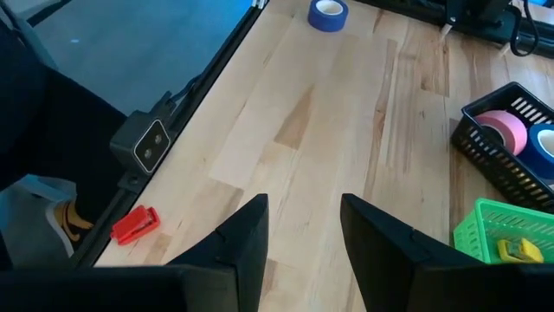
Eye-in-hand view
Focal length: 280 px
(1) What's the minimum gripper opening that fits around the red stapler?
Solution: roughly 0.9 in
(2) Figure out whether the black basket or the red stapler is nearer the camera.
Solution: The nearer one is the red stapler.
